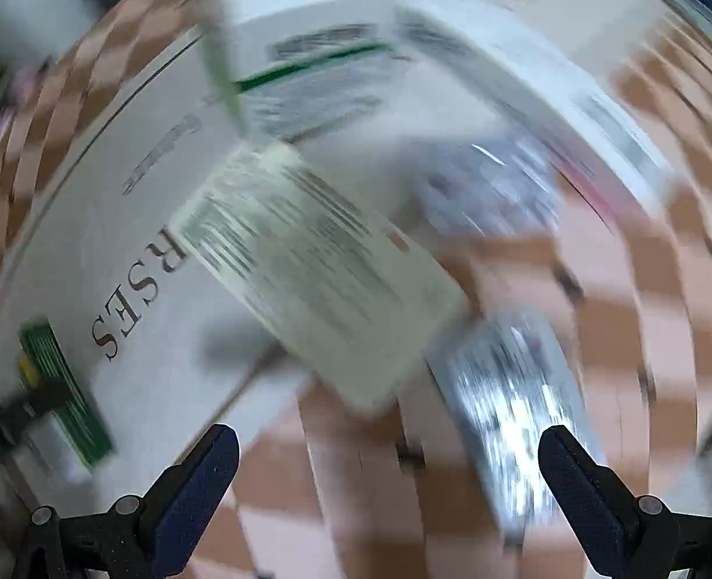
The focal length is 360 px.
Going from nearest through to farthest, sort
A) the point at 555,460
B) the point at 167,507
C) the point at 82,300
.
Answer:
the point at 167,507, the point at 555,460, the point at 82,300

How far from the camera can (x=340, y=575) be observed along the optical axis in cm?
15.9

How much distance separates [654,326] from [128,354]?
321 mm

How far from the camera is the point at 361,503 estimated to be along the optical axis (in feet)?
0.539

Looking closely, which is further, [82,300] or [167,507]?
[82,300]

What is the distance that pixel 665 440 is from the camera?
0.485ft

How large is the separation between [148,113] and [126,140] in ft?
0.081

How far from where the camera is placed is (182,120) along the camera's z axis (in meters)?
0.199

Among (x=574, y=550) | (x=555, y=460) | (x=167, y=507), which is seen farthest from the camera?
(x=574, y=550)

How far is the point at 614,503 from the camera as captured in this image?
0.179ft

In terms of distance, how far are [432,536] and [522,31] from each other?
1.006 feet

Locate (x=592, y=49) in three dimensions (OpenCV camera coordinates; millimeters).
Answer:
(169, -189, 180)

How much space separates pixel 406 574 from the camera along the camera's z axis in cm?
15.6

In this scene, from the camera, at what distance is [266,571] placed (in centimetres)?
16.2

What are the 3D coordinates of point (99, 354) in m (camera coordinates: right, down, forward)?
(-0.170, 0.037, 0.188)

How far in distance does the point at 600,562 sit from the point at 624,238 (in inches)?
7.18

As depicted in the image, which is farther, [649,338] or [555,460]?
[649,338]

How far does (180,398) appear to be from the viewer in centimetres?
17.8

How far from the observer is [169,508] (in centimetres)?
6.3

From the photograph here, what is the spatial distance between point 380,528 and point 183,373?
0.137 m

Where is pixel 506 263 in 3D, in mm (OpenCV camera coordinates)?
(78, -15, 175)

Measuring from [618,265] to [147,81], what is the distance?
35.1 cm
